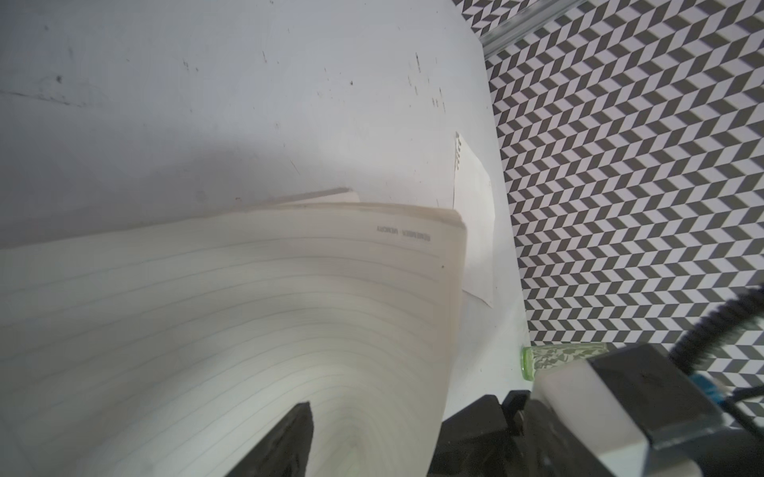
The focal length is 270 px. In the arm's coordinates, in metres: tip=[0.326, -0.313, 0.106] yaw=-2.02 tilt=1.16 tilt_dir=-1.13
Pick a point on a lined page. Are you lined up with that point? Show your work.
Lined page: pixel (173, 330)
Going straight down, the gripper lands at: (275, 384)
Error right in the picture ≈ -0.049 m
Error up in the picture ≈ 0.023 m
Picture right, in the arm's axes = (cos(yaw), sin(yaw)) = (cos(-2.02), sin(-2.02)) = (-0.434, -0.901)
Picture up, in the arm's axes = (-sin(yaw), cos(yaw)) = (0.901, -0.434)
Move = error right × picture right + error up × picture up = -0.049 × (-0.434, -0.901) + 0.023 × (0.901, -0.434) = (0.042, 0.034) m
Target = tip + move = (0.326, -0.313) + (0.042, 0.034) = (0.368, -0.279) m
Distance to move = √(0.042² + 0.034²) = 0.054 m
Lined up (within 0.02 m)? 0.054 ≥ 0.02, so no
